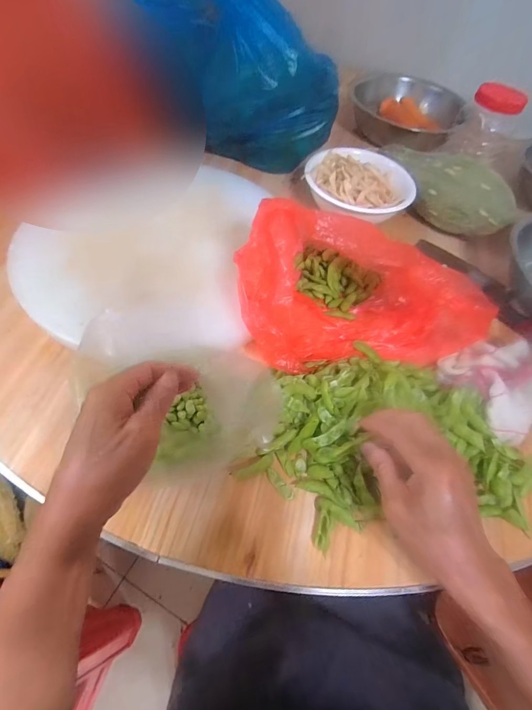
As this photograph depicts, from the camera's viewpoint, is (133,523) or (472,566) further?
(133,523)

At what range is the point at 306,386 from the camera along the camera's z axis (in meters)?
0.418

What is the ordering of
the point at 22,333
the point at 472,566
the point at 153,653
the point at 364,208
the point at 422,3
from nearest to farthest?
the point at 472,566 → the point at 22,333 → the point at 364,208 → the point at 153,653 → the point at 422,3

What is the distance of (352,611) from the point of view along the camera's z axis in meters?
0.392

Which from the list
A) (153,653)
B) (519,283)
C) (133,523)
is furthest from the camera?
(153,653)

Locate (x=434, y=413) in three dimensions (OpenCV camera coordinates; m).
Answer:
(0.201, 0.069, 0.413)

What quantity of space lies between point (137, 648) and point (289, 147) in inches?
48.16

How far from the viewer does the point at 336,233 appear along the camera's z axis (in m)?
0.454

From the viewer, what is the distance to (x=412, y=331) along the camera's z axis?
503mm

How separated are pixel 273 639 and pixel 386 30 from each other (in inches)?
82.18

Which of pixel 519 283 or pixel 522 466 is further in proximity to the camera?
pixel 519 283

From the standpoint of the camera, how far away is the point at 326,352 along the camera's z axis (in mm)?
442

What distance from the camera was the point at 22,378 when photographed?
419mm

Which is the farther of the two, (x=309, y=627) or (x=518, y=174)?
(x=518, y=174)

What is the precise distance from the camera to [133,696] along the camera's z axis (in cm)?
83.1

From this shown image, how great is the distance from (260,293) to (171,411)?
0.544ft

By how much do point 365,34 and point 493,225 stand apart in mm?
1538

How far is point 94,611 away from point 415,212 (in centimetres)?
111.7

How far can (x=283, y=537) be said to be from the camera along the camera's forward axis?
35.7 centimetres

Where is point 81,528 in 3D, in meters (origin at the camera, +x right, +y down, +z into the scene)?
(-0.118, 0.111, 0.221)

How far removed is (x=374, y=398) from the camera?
16.31 inches

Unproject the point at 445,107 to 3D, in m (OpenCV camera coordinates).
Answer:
(0.411, -0.567, 0.792)

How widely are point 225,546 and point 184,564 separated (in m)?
0.042
